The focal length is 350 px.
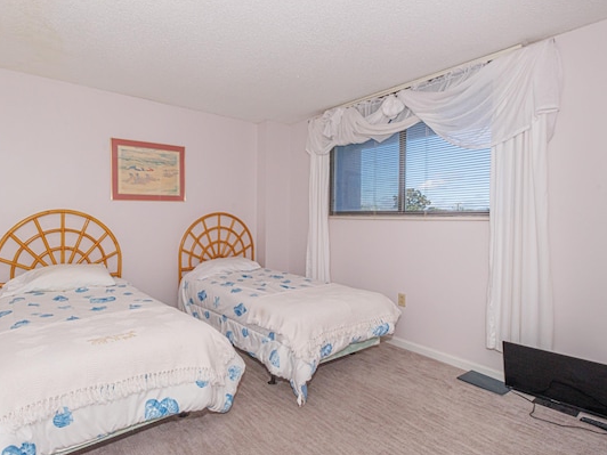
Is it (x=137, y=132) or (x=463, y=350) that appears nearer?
(x=463, y=350)

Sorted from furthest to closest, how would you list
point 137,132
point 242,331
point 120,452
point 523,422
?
point 137,132 > point 242,331 > point 523,422 > point 120,452

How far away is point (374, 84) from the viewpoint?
3296 mm

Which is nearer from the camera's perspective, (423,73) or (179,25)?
(179,25)

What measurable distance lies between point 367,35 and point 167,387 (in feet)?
8.09

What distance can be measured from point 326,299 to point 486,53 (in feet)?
7.17

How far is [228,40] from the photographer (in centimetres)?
240

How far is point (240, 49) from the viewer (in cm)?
253

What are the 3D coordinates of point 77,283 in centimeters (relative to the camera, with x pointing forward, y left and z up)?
(273, 184, -45)

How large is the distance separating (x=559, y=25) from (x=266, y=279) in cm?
288

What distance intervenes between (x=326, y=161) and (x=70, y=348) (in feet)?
10.2

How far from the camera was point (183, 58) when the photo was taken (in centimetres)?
265

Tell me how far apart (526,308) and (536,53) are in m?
1.76

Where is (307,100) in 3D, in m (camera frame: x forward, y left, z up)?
(3.68, -0.03, 1.31)

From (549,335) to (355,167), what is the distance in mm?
2267

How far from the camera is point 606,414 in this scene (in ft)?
7.26

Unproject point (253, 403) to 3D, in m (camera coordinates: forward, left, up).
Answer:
(2.31, 0.33, -1.16)

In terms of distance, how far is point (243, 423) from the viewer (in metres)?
2.07

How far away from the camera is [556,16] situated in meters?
2.27

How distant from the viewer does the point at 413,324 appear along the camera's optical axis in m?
3.34

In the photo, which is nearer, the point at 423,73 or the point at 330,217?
the point at 423,73

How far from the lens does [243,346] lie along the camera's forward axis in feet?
8.82

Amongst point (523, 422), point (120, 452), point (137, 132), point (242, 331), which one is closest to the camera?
point (120, 452)
